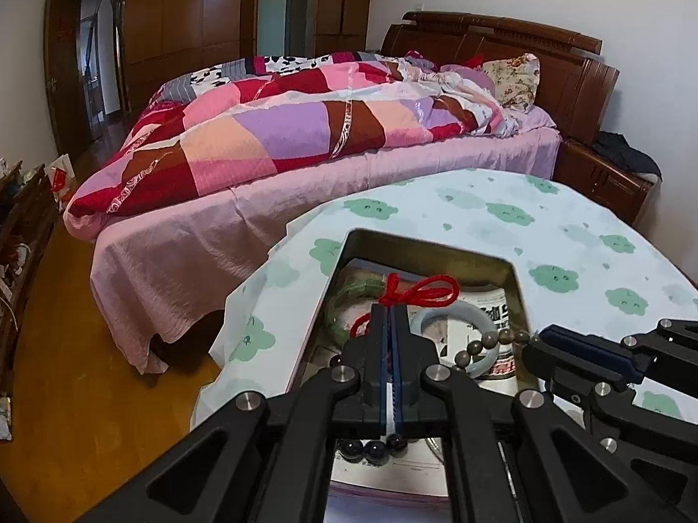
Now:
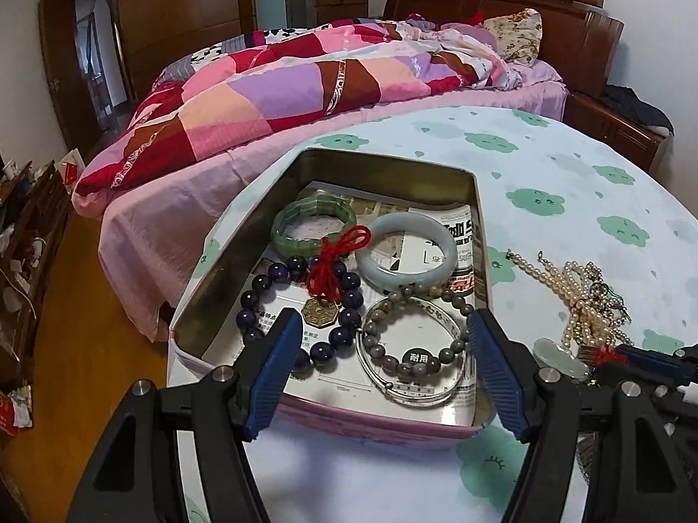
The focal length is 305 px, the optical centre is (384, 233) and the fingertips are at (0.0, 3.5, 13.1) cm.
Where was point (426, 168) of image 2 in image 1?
[464, 254]
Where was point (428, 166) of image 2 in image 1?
[467, 253]
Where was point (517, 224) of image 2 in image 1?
[540, 302]
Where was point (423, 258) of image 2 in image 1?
[467, 342]
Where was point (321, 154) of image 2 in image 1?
[365, 234]
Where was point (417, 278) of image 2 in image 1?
[471, 368]
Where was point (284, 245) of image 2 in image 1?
[341, 334]
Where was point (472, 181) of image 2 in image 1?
[512, 271]
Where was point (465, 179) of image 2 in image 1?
[503, 266]
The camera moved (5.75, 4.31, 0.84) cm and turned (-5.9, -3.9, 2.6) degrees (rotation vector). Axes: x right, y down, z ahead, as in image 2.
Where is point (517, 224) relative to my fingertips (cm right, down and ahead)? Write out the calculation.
In image 1: (540, 302)
Lens distortion: too large to triangulate
Depth ≈ 26.0 cm
Right of the camera ≈ 12.2 cm
Down from the camera ≈ -0.9 cm
From the fingertips = (right, down, depth) − fingertips = (12.2, -0.9, 26.0) − (0.0, 3.5, 13.1) = (12.2, -4.4, 12.9) cm
Would closing now pinch that exact spot? no
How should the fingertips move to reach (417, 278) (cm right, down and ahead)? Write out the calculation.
In image 1: (471, 368)
Lens distortion: too large to triangulate
Depth ≈ 18.9 cm
Right of the camera = (x − centre x) × depth / focal length = (417 − 384) × 18.9 / 305 = 2.0 cm
Down from the camera = (y − centre y) × depth / focal length = (278 − 233) × 18.9 / 305 = 2.8 cm
From the fingertips = (right, down, depth) − fingertips = (2.0, 2.8, 18.9) − (0.0, 3.5, 13.1) = (2.0, -0.7, 5.8) cm
Would closing now pinch that exact spot? no
